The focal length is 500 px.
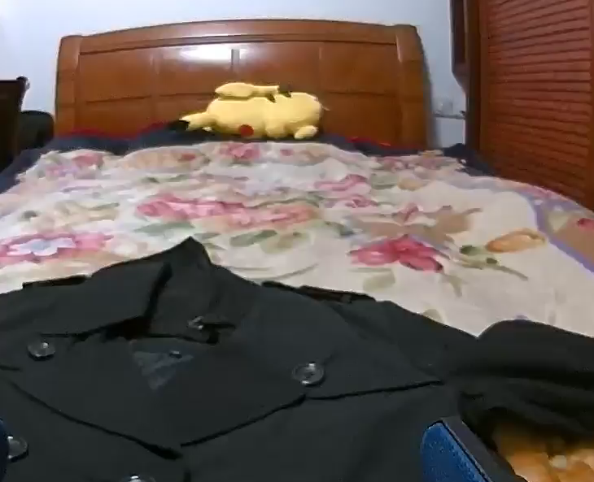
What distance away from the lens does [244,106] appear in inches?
65.65

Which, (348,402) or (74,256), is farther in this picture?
(74,256)

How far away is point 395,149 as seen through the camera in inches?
68.84

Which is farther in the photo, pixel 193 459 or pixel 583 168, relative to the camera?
pixel 583 168

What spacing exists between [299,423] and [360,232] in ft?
1.662

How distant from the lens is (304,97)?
1701 millimetres

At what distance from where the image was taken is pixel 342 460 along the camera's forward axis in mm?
262

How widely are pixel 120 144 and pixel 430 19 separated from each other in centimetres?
135.1

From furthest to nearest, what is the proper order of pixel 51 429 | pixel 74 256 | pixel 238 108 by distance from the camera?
pixel 238 108
pixel 74 256
pixel 51 429

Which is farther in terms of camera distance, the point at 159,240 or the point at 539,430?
the point at 159,240

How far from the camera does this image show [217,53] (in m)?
1.832

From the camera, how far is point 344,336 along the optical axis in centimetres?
39.7

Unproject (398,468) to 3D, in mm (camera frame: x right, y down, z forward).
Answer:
(58, 120, 246)

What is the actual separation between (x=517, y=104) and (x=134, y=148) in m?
1.235

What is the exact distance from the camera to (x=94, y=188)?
3.882 ft

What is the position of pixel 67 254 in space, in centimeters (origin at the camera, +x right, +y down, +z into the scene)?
(-32.6, 1.7, 66.2)

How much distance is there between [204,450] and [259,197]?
85.9 centimetres

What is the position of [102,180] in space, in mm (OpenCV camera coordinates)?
(-517, -168, 1272)

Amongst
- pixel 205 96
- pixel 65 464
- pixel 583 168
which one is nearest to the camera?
pixel 65 464

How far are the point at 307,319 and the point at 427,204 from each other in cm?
59.9

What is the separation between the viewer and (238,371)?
36.0 centimetres

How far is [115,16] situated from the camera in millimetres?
1834

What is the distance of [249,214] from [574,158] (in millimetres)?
770
